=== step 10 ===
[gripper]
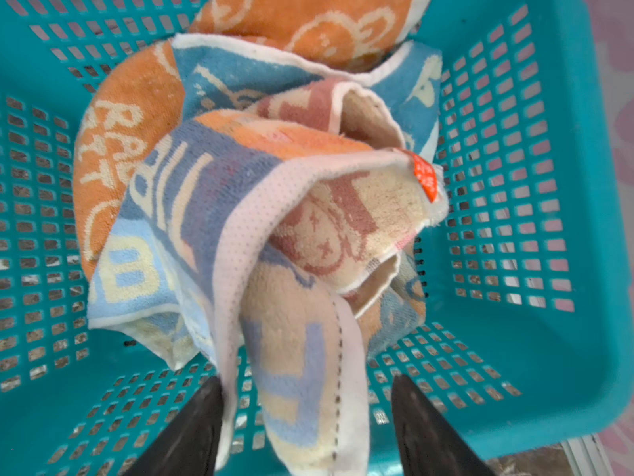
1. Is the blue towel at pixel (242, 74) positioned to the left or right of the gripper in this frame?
left
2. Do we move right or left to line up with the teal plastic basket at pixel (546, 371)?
right
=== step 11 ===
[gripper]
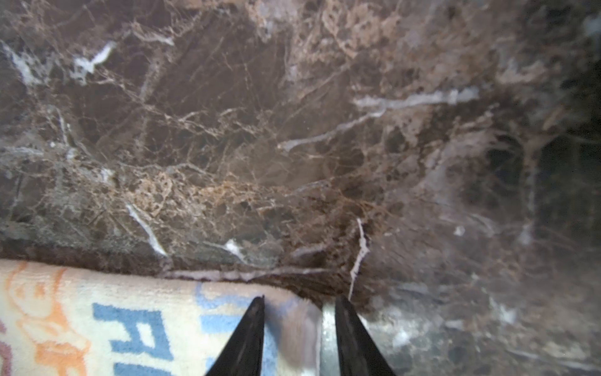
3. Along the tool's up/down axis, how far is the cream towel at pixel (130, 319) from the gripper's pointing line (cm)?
1.8 down
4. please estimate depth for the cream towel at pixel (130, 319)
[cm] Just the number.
10.9
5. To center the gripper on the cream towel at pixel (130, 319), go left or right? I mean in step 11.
left
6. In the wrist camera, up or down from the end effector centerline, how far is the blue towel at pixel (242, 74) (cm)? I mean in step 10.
9.7 up
